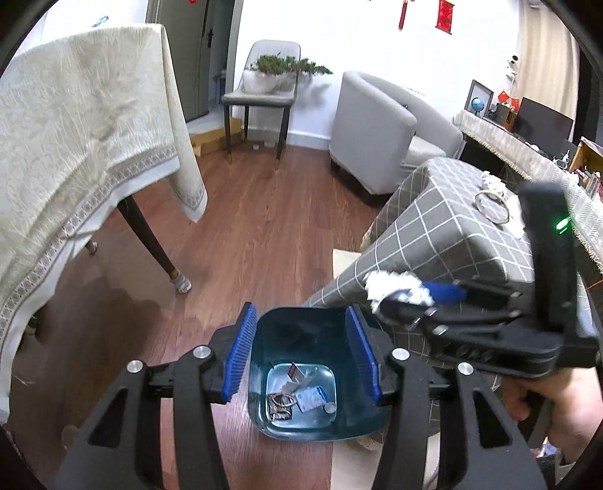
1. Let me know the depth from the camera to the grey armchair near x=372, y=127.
938 mm or so.
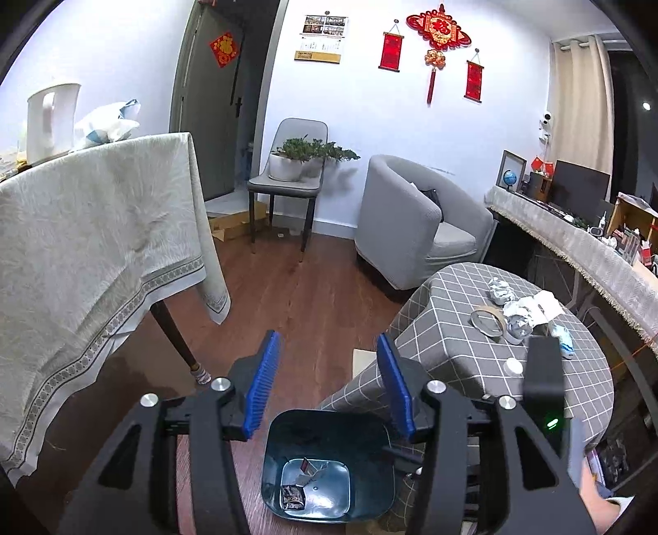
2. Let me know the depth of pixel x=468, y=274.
487 mm or so.
